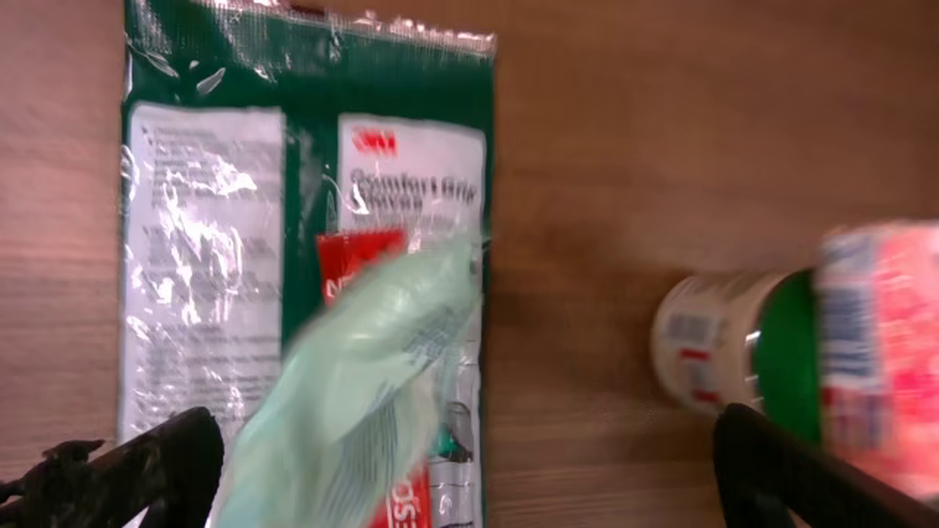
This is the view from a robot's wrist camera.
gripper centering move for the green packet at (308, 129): left: 6.2 cm and up: 3.9 cm
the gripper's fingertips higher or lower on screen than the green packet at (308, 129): lower
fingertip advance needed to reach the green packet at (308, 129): 11.6 cm
